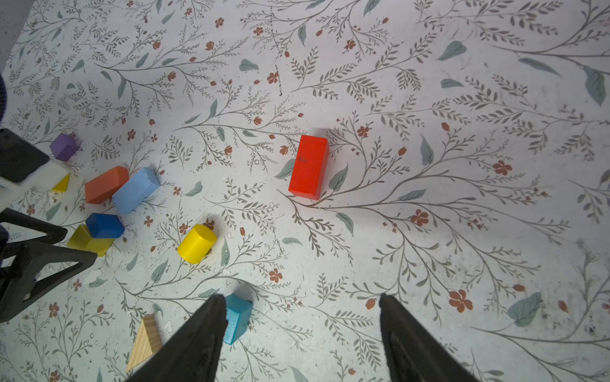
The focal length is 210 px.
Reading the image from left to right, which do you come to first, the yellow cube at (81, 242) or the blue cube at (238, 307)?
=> The yellow cube
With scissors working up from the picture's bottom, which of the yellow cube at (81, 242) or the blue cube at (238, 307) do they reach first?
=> The blue cube
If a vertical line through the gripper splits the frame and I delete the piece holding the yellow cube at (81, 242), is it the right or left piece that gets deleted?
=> Left
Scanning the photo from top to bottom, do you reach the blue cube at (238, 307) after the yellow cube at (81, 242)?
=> Yes
